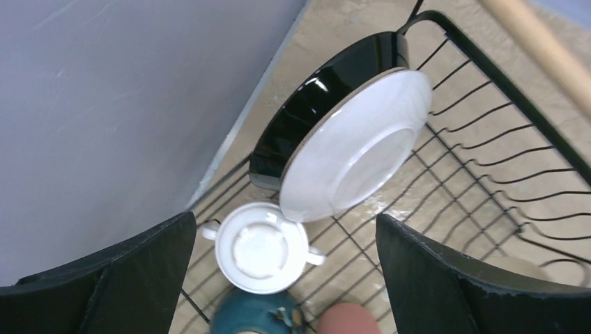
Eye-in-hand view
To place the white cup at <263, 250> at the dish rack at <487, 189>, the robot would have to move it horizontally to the right in the image.
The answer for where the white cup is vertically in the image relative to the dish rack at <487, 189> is down.
